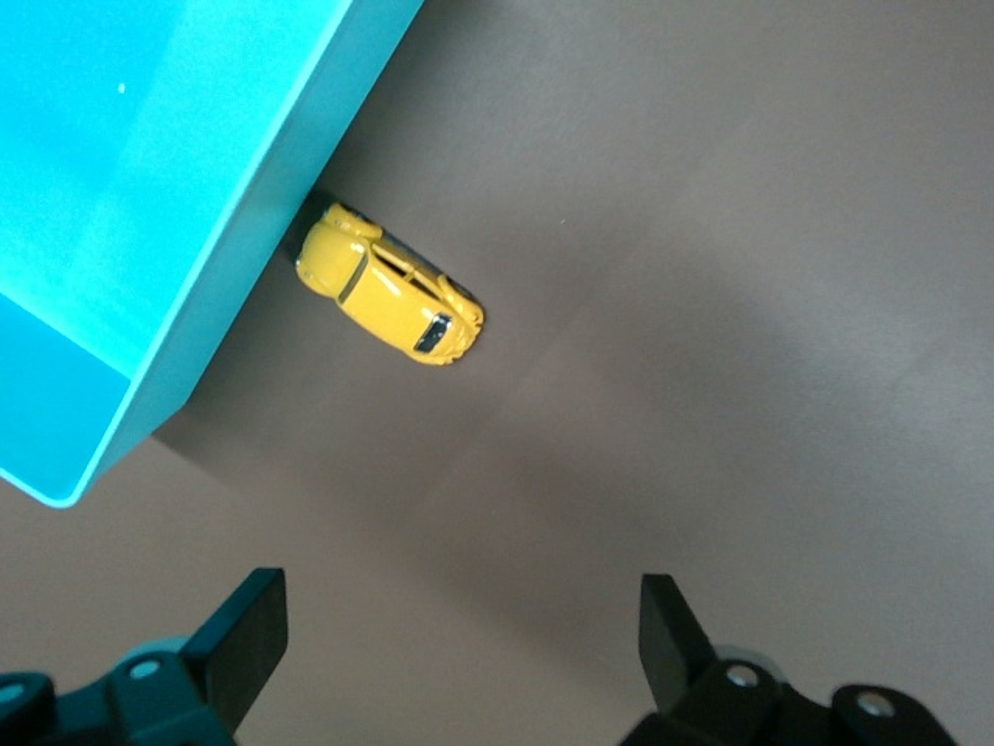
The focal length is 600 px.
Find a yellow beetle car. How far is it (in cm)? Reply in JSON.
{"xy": [389, 288], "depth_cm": 30.8}
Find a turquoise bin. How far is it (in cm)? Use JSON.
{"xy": [171, 128], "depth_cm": 32.5}
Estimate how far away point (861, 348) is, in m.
0.330
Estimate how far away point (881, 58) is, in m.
0.283
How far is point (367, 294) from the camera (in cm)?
31.0
